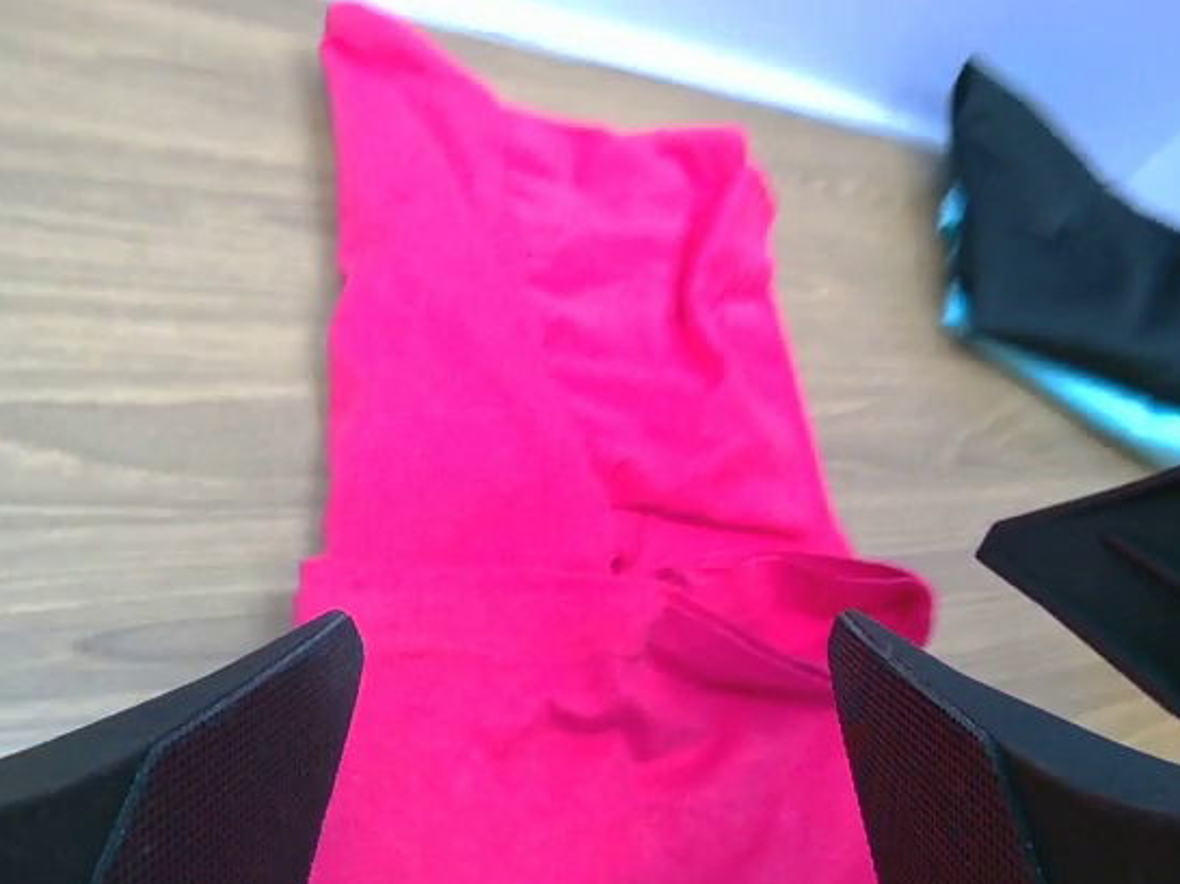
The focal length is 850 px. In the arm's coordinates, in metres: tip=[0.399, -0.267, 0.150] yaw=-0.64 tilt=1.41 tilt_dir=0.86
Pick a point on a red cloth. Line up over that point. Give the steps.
Red cloth: pixel (593, 831)
Spot straight below the gripper: (426, 782)
Offset right in the picture ≈ 0.053 m
Offset up in the picture ≈ -0.009 m
Picture right, in the arm's axes = (cos(yaw), sin(yaw)) = (cos(-0.64), sin(-0.64)) = (0.802, -0.597)
Picture up, in the arm's axes = (-sin(yaw), cos(yaw)) = (0.597, 0.802)
Move = offset right × picture right + offset up × picture up = 0.053 × (0.802, -0.597) + (-0.009) × (0.597, 0.802) = (0.037, -0.039) m
New position = tip + move = (0.399, -0.267) + (0.037, -0.039) = (0.436, -0.306) m
Length of the move = √(0.037² + (-0.039)²) = 0.054 m
Lined up before the move (within 0.02 m)? 0.054 ≥ 0.02, so no
